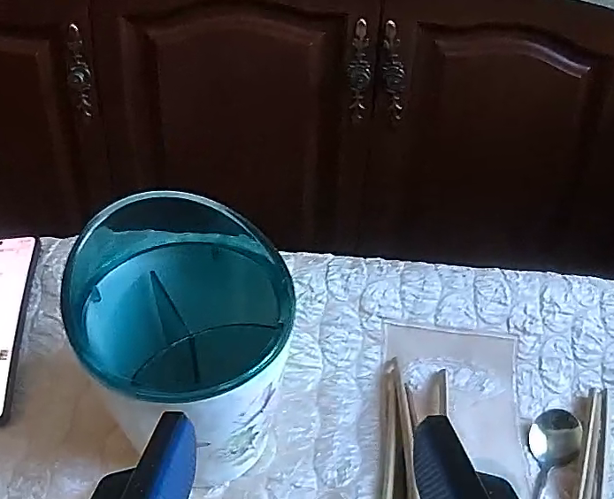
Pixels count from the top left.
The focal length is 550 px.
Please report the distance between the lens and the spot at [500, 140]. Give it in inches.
30.1 inches
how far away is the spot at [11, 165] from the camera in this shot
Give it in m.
0.794 meters
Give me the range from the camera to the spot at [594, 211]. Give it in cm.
81.9 centimeters
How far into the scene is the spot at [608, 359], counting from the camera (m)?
0.373 meters
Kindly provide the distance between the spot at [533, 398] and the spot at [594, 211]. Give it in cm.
58.4 centimeters
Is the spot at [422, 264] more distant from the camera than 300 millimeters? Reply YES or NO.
YES
